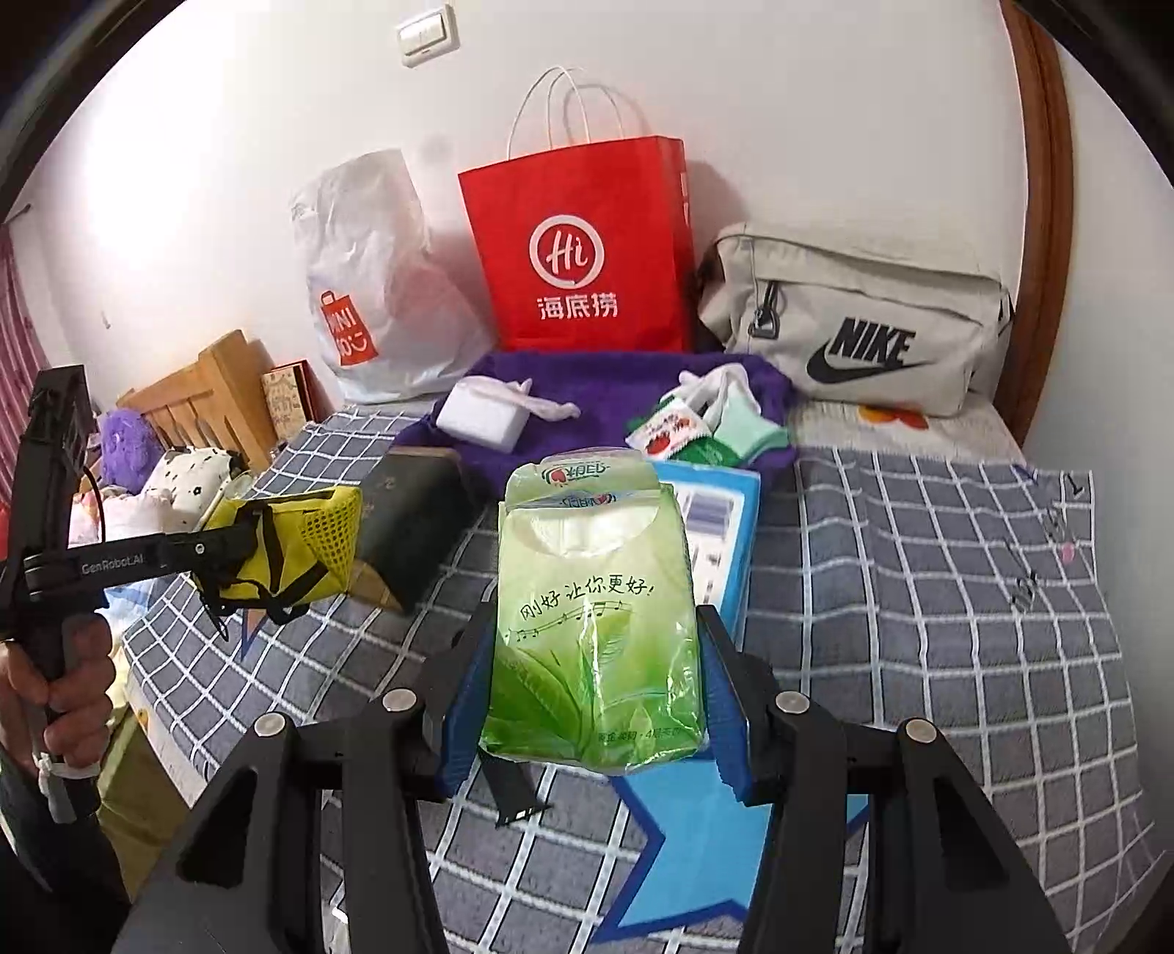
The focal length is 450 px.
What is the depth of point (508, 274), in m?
0.469
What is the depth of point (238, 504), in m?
0.207
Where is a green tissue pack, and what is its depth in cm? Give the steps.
Position in the image: (594, 624)
Endpoints: (497, 602), (696, 619)
Size in the image = sqrt((696 - 497)^2 + (619 - 602)^2) = 200 px
Real size: about 4.8 cm
Distance = focal length * real size / size in the image = 450 * 4.8 / 200 = 10.8 cm
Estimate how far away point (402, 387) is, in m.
0.528
